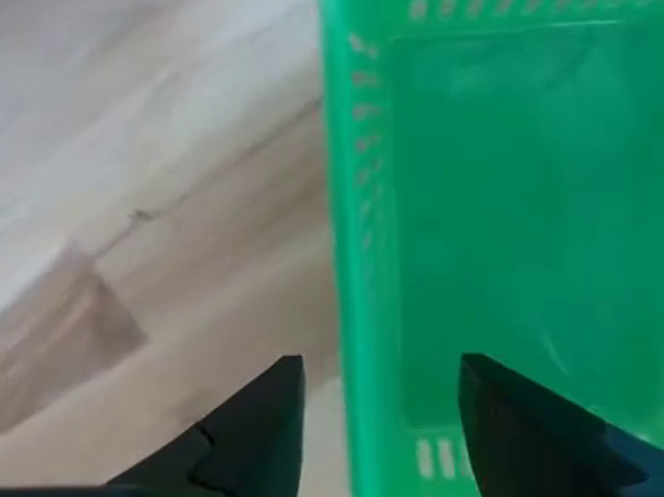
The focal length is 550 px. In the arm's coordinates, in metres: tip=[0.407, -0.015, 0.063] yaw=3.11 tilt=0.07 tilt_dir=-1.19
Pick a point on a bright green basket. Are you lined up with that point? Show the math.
Bright green basket: pixel (600, 126)
Going straight down, the gripper lands at: (370, 293)
Offset right in the picture ~ 0.066 m
Offset up in the picture ~ 0.048 m
Picture right, in the arm's axes = (cos(yaw), sin(yaw)) = (cos(3.11), sin(3.11)) = (-1.000, 0.032)
Picture up, in the arm's axes = (-sin(yaw), cos(yaw)) = (-0.032, -1.000)
Move = offset right * picture right + offset up * picture up = 0.066 * (-1.000, 0.032) + 0.048 * (-0.032, -1.000) = (-0.068, -0.046) m
New position = tip + move = (0.407, -0.015) + (-0.068, -0.046) = (0.339, -0.061) m
Length of the move = sqrt((-0.068)**2 + (-0.046)**2) = 0.082 m
Lined up (within 0.02 m)? 0.082 >= 0.02, so no
